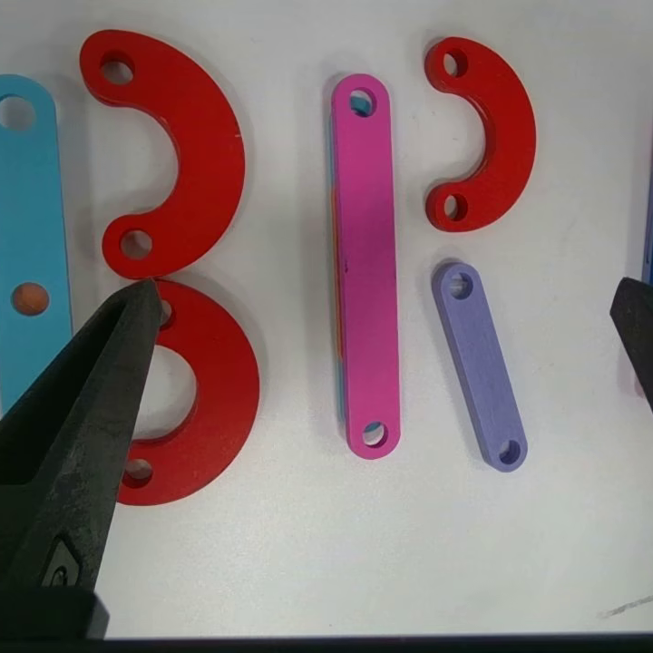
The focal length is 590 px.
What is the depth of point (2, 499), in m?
0.070
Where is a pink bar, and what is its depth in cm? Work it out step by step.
Position in the image: (361, 132)
Opposite edges: (358, 74), (375, 458)
Size in pixels = √((375 - 358)² + (458 - 74)²) = 384 px
True size ≈ 13.2 cm
Depth = focal length × true size / size in pixels = 590 × 13.2 / 384 = 20.3 cm
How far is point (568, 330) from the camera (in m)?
0.246
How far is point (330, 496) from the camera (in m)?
0.215
